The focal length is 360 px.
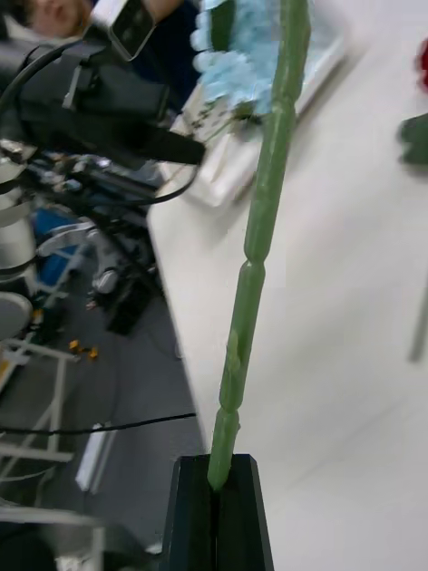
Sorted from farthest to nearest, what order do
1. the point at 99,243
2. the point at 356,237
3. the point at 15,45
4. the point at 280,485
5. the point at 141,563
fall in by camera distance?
the point at 99,243 > the point at 141,563 > the point at 356,237 > the point at 280,485 > the point at 15,45

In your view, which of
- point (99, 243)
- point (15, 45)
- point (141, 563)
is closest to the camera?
point (15, 45)

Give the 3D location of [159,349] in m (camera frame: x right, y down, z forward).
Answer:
(-0.355, 0.414, 2.303)

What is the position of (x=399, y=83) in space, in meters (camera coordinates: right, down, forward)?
(0.241, -0.263, 0.465)

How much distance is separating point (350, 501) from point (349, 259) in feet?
0.821

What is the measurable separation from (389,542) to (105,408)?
2594mm

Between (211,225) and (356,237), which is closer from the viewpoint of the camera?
(356,237)

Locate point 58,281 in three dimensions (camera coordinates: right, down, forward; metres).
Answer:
(-2.153, -0.057, 4.888)

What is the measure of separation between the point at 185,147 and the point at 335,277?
233mm

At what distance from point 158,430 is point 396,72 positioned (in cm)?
194.0

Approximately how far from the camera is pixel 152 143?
304 millimetres

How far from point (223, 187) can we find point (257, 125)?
136 mm

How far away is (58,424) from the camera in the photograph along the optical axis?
311.7 cm

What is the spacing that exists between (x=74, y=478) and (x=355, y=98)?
2.939 metres

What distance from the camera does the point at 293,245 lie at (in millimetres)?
509

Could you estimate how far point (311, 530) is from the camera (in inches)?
13.16

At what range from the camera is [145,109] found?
9.76 inches

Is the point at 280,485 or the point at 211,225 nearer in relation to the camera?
the point at 280,485

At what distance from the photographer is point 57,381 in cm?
332.4

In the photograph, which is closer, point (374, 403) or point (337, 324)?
point (374, 403)

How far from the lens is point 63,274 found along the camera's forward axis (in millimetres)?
4883

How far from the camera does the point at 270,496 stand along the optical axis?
1.256 feet

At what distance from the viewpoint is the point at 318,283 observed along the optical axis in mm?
445
